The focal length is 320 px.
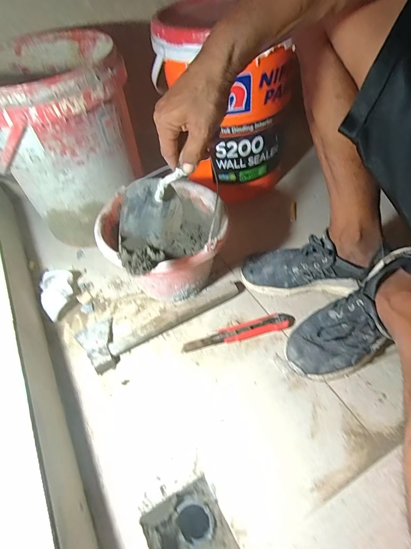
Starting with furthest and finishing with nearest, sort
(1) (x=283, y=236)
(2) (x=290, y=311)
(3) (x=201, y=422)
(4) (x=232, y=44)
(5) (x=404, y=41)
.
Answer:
(1) (x=283, y=236)
(2) (x=290, y=311)
(3) (x=201, y=422)
(5) (x=404, y=41)
(4) (x=232, y=44)

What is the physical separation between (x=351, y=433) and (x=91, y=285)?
569 millimetres

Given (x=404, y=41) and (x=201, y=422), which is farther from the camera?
(x=201, y=422)

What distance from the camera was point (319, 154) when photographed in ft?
1.755

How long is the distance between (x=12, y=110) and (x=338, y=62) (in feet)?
1.625

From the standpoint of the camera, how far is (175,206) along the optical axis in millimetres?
479

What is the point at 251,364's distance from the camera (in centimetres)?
56.0

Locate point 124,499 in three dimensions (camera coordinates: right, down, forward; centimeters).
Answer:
(-11.5, 31.8, 44.9)

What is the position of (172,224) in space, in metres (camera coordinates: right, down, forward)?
(-0.050, -0.075, 0.479)

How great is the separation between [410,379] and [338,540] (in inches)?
7.18

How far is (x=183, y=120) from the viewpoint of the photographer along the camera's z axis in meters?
0.365

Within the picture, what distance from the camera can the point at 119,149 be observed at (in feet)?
2.151

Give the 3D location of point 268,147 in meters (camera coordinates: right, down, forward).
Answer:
(0.148, -0.299, 0.748)

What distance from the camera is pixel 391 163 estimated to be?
42.9 centimetres

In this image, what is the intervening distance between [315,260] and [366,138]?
0.217 m

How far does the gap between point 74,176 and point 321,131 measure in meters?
0.463

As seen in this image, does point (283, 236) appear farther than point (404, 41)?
Yes

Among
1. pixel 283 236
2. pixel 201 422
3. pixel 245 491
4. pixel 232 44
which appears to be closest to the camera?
pixel 232 44

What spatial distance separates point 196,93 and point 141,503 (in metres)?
0.533

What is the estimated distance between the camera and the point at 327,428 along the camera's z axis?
48.5 cm

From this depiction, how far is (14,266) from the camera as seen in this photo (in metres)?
0.718

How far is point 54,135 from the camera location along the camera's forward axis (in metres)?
0.560

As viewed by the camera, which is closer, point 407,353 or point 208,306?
point 407,353
